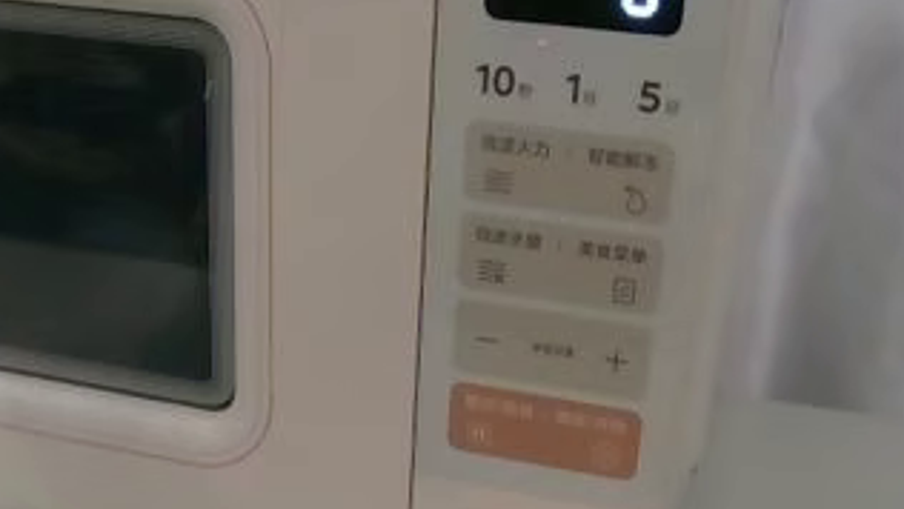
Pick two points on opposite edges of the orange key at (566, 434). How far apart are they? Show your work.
True size ≈ 5.8 cm
Edges: (454, 413), (639, 448)
Size in the image = √((639 − 454)² + (448 − 413)²) = 188 px
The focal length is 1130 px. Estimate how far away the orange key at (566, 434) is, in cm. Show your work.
Depth = focal length × true size / size in the image = 1130 × 5.8 / 188 = 34.9 cm
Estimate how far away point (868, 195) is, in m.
0.636
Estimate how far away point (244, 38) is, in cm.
32.7
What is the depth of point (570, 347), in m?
0.333
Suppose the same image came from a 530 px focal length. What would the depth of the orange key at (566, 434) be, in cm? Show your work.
Depth = focal length × true size / size in the image = 530 × 5.8 / 188 = 16.4 cm
